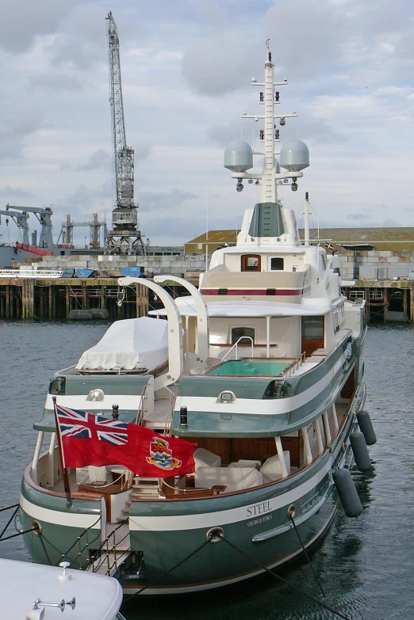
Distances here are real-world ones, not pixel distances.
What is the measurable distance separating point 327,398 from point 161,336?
4474 millimetres

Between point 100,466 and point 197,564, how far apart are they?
101 inches

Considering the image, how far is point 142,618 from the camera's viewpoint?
12.7 meters

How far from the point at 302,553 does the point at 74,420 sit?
19.0ft

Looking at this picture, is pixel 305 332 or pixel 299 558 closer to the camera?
pixel 299 558

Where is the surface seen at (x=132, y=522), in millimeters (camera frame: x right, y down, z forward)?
(-1233, 3496, 12117)

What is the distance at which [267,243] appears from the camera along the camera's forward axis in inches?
989

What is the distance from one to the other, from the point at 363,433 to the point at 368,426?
30cm

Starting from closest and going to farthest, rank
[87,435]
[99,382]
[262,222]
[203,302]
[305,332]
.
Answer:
[87,435], [99,382], [203,302], [305,332], [262,222]

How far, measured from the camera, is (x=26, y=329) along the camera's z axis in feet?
213

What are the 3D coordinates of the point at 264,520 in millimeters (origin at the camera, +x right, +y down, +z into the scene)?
(1024, 3756, 13117)

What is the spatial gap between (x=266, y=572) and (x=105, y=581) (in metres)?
5.65

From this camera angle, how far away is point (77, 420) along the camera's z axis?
492 inches

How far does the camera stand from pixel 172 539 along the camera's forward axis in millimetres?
12195

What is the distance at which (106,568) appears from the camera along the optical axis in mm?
11906

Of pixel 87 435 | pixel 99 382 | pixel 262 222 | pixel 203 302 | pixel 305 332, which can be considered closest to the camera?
pixel 87 435

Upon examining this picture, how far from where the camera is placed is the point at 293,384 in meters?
14.2

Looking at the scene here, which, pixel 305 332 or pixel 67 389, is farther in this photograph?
pixel 305 332

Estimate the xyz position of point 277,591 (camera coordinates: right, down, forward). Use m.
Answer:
(1.34, 5.30, 13.86)

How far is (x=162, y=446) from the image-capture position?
500 inches

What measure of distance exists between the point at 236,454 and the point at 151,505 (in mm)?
3851

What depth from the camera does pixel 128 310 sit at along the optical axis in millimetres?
78000
